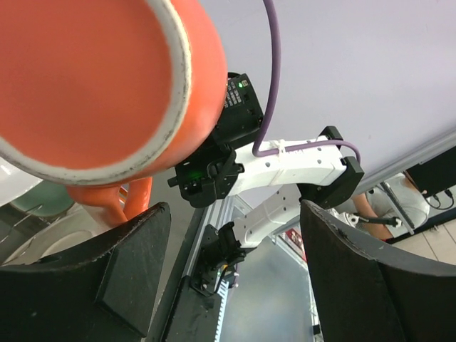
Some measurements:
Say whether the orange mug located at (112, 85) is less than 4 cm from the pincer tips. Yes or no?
no

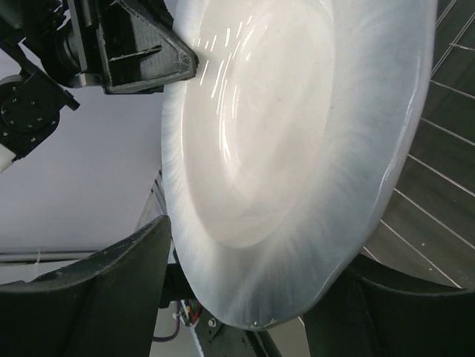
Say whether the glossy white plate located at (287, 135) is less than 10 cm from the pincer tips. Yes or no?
yes

